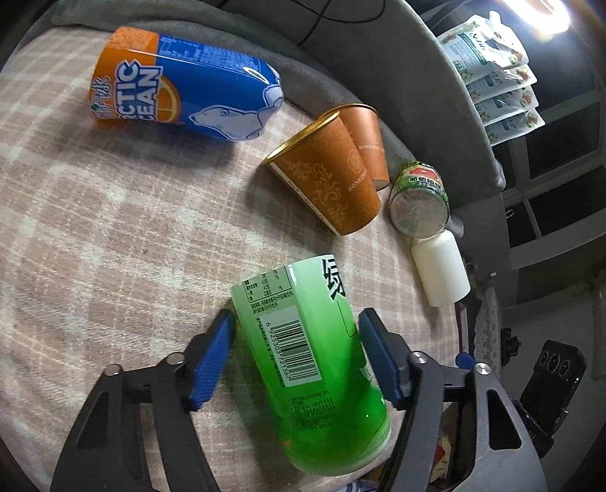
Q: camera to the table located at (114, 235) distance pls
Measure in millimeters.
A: Roughly 95 millimeters from the viewpoint.
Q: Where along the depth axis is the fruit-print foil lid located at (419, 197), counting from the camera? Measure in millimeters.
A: Close to 253 millimeters.
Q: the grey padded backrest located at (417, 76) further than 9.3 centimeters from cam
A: yep
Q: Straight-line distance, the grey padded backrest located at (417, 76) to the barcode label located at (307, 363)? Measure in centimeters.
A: It comes to 33.5 centimeters.
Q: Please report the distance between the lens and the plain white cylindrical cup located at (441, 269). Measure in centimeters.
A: It's about 26.9 centimeters away.
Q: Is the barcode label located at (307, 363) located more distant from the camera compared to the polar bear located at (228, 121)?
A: nope
